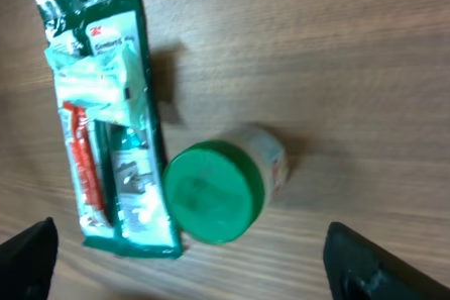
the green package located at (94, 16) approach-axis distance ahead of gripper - 0.276m
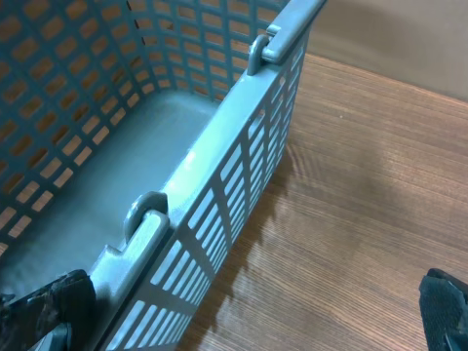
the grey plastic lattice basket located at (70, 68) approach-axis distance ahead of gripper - 0.300m
